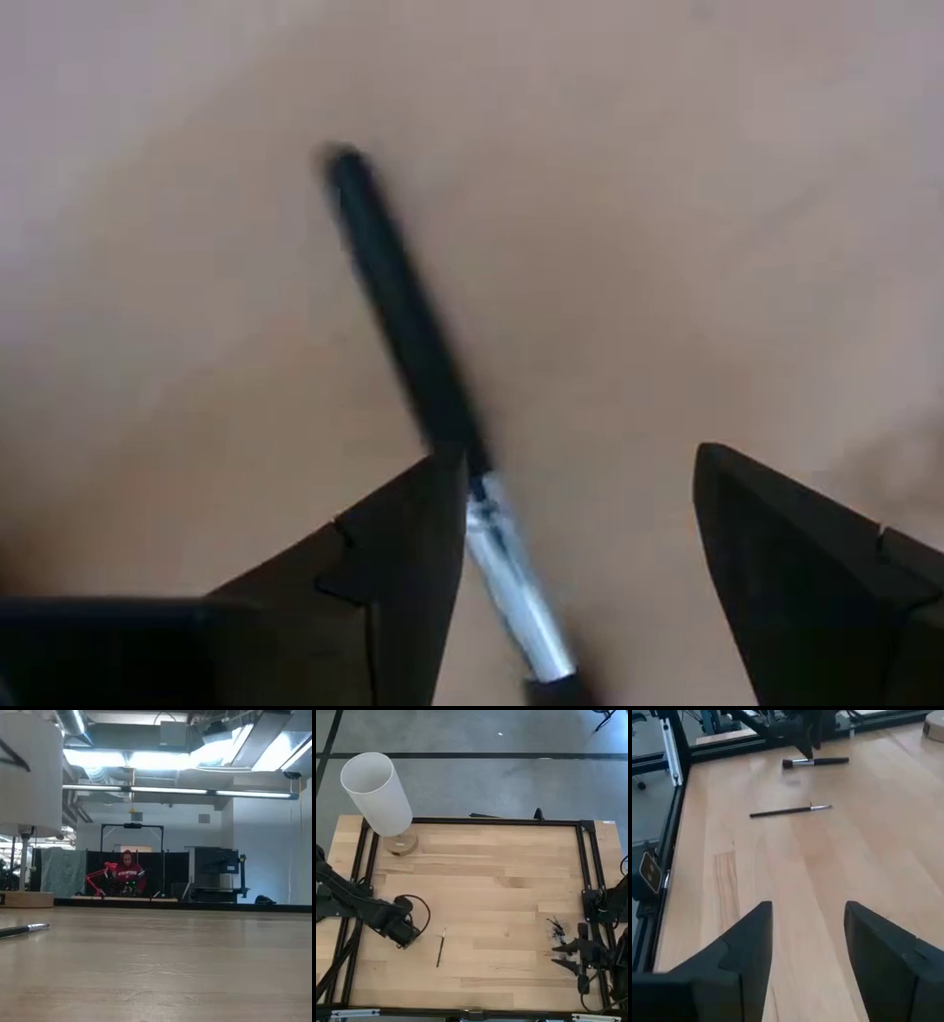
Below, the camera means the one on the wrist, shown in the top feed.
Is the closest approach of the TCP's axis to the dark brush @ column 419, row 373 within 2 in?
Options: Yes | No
Yes
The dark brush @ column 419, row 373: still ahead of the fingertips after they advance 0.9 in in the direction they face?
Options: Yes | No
Yes
